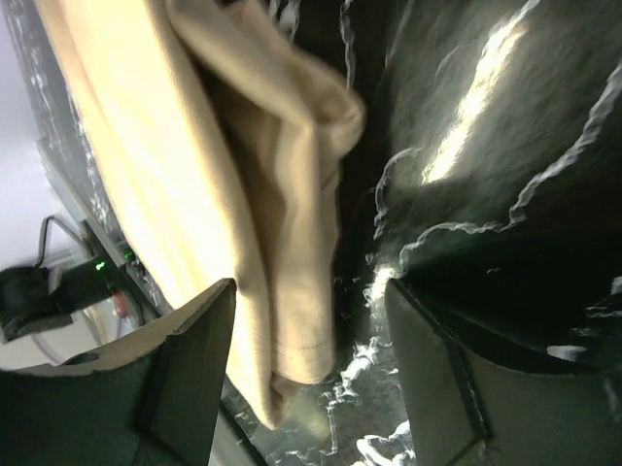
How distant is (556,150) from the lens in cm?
9.3

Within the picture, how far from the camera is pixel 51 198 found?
75.4 cm

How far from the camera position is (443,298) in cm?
13.5

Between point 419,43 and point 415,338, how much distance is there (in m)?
0.085

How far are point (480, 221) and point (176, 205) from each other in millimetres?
134

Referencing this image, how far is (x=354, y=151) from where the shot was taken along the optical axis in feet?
0.463

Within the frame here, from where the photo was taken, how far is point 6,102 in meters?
0.598

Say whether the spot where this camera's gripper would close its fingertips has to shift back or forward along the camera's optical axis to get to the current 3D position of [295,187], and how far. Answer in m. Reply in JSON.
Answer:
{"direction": "back", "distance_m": 0.019}

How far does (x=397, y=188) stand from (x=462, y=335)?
60 mm

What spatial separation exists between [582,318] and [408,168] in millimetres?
66

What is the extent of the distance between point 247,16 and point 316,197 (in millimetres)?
66

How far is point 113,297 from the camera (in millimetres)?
571

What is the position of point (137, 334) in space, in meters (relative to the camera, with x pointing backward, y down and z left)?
(-0.091, 0.023, 0.043)

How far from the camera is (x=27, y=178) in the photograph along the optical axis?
2.293ft

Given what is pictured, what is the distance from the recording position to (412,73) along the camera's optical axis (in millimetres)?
113

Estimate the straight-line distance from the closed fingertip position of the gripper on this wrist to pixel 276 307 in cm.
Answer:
2.7

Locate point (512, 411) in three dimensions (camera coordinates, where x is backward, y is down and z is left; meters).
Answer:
(-0.057, 0.026, -0.030)

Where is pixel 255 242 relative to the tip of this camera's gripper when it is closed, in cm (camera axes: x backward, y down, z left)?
(0.1, -1.7, 2.2)

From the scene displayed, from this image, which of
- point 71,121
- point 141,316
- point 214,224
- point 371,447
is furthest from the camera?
point 141,316

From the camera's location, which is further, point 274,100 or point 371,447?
point 371,447

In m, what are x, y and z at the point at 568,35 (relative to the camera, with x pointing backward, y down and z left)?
(-0.084, -0.045, -0.056)

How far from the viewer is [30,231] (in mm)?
768

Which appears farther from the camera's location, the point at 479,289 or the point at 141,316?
the point at 141,316

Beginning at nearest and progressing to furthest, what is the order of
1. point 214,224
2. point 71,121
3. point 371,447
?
point 214,224, point 371,447, point 71,121

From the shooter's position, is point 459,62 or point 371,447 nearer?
point 459,62

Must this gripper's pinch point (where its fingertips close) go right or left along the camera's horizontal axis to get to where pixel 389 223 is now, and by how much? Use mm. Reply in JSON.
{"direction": "right", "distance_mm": 29}

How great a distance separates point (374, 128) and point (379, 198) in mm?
25
